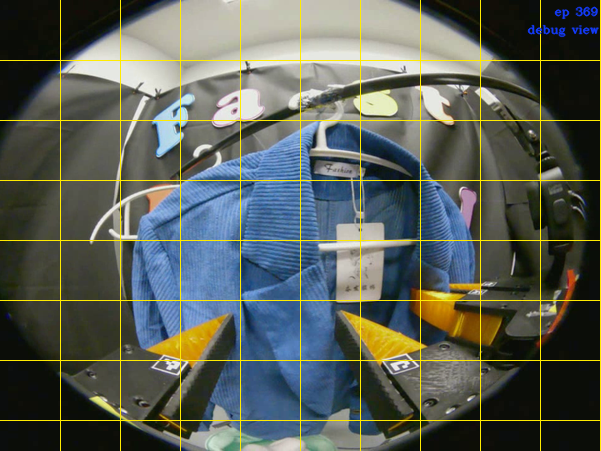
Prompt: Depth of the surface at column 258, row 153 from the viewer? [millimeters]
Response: 162 mm

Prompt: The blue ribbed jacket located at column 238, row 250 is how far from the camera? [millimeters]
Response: 149 mm

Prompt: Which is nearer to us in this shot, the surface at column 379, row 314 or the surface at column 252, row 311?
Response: the surface at column 252, row 311

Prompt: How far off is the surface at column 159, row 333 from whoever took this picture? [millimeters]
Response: 140 mm

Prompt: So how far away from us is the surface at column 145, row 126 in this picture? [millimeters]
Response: 605 mm

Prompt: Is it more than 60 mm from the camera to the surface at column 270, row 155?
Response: yes

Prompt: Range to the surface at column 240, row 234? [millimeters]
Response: 150 mm

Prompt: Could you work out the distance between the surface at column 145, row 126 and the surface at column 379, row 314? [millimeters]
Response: 1098 mm

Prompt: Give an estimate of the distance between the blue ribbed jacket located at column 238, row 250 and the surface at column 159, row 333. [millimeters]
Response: 143 mm

